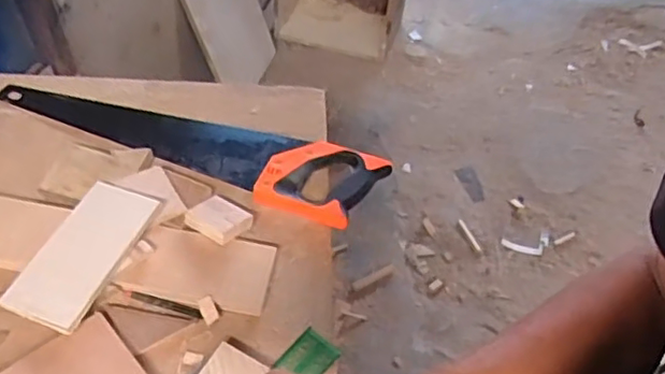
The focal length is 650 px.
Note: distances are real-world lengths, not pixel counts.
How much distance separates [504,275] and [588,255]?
0.240 m

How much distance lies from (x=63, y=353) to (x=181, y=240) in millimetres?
167

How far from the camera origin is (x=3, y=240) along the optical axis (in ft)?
2.306

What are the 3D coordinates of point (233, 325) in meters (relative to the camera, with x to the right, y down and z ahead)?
(-0.104, 0.146, 0.680)

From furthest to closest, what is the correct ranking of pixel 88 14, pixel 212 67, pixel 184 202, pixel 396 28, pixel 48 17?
pixel 396 28 → pixel 212 67 → pixel 88 14 → pixel 48 17 → pixel 184 202

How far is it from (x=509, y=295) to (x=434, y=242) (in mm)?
233

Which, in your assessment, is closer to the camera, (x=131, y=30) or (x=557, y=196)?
(x=131, y=30)

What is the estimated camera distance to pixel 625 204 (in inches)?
73.65

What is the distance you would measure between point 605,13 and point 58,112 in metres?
2.098

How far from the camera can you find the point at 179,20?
1.691 metres

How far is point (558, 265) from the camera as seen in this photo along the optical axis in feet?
5.621

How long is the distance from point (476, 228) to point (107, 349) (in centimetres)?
131.9

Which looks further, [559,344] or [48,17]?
[48,17]

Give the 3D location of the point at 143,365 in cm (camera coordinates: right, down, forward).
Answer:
(-18.8, 17.8, 64.0)

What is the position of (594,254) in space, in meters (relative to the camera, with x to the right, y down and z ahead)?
(0.703, 0.180, 1.749)

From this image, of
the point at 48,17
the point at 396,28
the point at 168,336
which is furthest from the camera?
the point at 396,28

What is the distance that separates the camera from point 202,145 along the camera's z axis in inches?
32.74

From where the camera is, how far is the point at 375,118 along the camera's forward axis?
1.996 metres

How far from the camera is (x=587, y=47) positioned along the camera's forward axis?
2.268 metres

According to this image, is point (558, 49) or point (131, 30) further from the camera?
point (558, 49)

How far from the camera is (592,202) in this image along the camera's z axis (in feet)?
6.164

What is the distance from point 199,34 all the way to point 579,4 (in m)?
1.445

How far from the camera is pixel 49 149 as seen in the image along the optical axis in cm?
79.4
